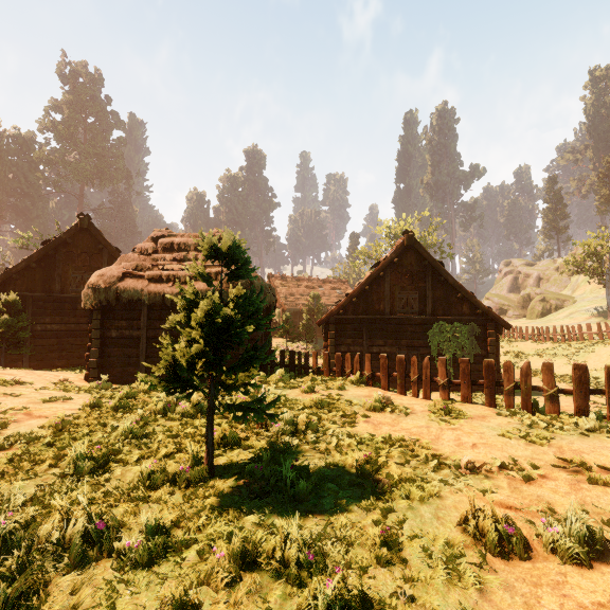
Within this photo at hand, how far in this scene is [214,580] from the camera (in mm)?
3050

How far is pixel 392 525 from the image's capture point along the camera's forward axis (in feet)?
12.8

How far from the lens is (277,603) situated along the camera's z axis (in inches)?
114

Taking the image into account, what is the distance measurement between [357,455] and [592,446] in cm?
430

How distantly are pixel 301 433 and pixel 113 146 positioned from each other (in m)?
84.9

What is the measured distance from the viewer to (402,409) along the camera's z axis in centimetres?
836

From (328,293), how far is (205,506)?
41927mm

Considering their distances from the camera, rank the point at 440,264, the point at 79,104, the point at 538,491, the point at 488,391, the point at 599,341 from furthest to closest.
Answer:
the point at 79,104 > the point at 599,341 > the point at 440,264 > the point at 488,391 > the point at 538,491

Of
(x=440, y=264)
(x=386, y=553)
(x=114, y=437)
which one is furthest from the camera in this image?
(x=440, y=264)

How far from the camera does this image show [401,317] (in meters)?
17.0

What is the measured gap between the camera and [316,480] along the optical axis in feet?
15.2

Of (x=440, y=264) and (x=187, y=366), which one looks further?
(x=440, y=264)

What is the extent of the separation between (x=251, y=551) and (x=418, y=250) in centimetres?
1574

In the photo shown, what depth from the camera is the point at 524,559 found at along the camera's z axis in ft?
11.2

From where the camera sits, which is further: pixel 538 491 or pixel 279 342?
pixel 279 342

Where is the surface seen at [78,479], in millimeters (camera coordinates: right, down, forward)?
(-3182, 2452, 4868)

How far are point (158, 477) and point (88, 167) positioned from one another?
77253 mm

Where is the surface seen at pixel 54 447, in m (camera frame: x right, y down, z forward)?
(-4.13, 2.35, 5.69)

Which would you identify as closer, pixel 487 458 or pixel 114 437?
pixel 487 458

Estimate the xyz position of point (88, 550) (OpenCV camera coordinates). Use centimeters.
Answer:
(-215, 243, 345)

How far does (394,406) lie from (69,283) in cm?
1804

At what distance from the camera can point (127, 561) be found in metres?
3.22

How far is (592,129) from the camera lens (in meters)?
70.5
